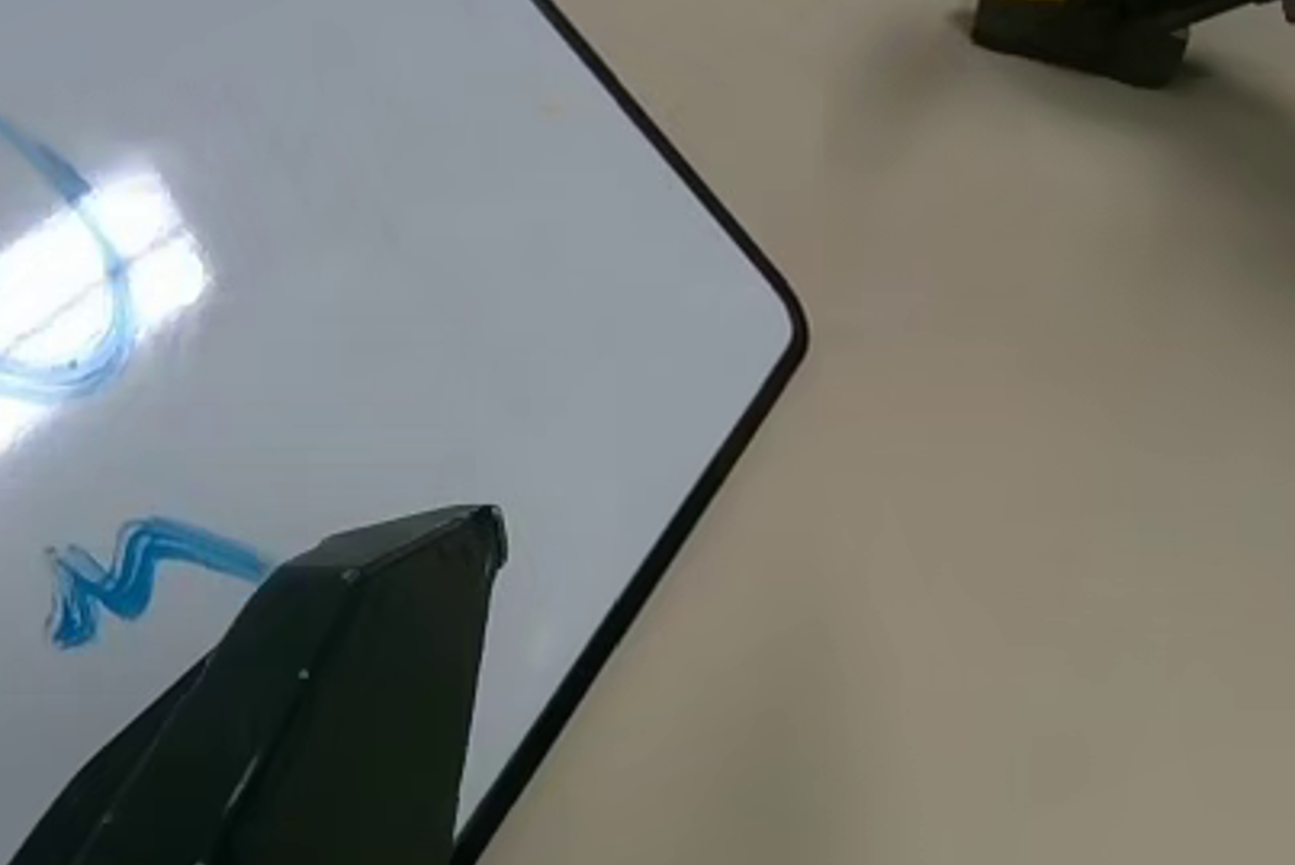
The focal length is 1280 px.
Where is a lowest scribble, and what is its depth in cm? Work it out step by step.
Location: (152, 567)
Endpoints: (57, 599), (233, 539)
Size in pixels = √((233 − 57)² + (599 − 539)²) = 186 px
True size ≈ 2.3 cm
Depth = focal length × true size / size in pixels = 1280 × 2.3 / 186 = 15.8 cm
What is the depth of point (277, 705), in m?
0.067
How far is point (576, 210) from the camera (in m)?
0.241
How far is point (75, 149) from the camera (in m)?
0.177
